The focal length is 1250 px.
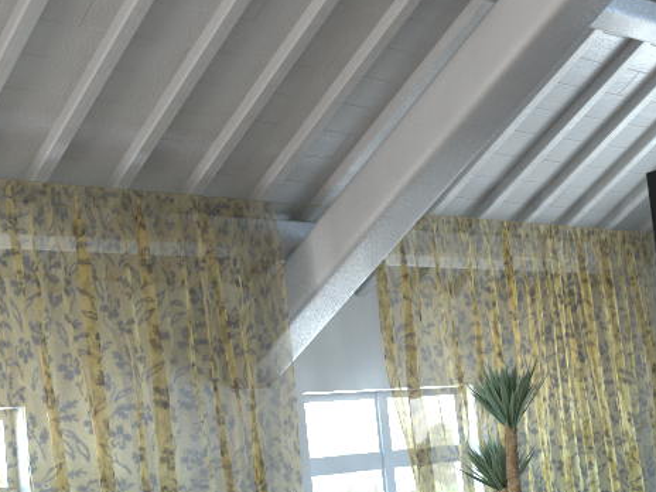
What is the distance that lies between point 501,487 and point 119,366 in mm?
5945

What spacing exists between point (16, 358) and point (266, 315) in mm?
2562

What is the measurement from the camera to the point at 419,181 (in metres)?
6.36

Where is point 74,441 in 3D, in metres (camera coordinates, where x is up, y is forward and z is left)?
(-1.70, 11.03, 2.19)

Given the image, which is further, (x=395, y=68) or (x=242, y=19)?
(x=395, y=68)

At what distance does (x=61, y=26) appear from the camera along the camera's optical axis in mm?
5469

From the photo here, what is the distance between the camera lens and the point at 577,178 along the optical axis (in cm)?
816

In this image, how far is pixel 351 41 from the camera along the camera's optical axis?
20.4ft

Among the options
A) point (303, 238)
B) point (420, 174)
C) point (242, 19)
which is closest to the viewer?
point (242, 19)

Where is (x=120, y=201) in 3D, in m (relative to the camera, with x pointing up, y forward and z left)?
(0.37, 10.90, 1.74)

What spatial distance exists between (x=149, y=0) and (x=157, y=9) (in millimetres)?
149

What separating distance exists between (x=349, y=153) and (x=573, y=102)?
1.43 meters

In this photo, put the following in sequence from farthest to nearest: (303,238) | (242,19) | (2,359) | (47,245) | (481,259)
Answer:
(481,259), (47,245), (2,359), (303,238), (242,19)

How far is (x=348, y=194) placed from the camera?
21.9 ft

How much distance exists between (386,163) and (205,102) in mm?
955

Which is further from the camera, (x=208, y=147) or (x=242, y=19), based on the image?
(x=208, y=147)

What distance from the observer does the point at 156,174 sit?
6.52m

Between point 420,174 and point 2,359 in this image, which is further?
point 2,359

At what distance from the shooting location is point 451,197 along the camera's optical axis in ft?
25.1

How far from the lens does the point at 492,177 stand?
7.75 meters

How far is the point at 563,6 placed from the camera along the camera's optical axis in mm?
5609

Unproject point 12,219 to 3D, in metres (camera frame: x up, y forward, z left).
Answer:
(0.30, 16.14, 3.90)

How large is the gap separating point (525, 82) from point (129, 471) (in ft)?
21.2
